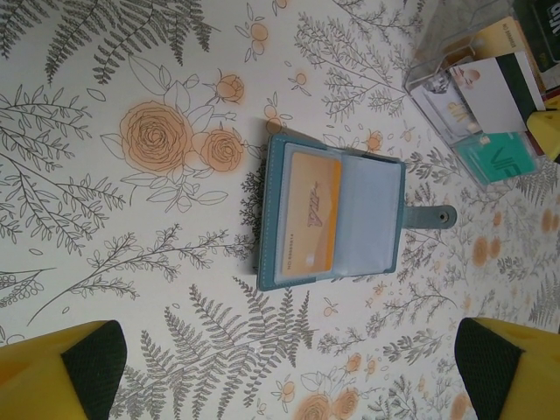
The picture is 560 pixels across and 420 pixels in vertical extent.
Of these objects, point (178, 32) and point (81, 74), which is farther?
point (178, 32)

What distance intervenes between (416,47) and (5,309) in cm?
36.2

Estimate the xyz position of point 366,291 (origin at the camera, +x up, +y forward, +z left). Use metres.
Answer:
(-0.074, 0.308, -0.075)

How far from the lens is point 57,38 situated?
16.3 centimetres

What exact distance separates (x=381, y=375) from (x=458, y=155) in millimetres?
245

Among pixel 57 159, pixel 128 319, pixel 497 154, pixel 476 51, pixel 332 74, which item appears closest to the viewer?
pixel 57 159

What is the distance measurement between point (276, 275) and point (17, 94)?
170mm

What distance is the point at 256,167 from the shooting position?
0.232 metres

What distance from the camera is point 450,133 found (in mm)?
347

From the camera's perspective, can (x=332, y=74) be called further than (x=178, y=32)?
Yes

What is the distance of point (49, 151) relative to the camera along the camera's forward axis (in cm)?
16.5

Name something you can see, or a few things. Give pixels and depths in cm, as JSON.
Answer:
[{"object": "orange credit card", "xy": [311, 211], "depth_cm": 24.7}, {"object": "worktop", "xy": [132, 263], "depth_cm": 19.2}, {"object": "teal card holder", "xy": [332, 214], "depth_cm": 26.2}]

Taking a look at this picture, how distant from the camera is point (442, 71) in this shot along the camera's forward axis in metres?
0.294

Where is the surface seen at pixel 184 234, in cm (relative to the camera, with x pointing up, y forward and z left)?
(-1.4, 20.8, 6.0)

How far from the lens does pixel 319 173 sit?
24.9cm

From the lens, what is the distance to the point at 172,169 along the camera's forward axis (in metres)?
0.200

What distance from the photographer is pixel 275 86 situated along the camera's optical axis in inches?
9.24

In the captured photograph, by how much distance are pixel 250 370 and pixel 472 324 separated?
0.195 m
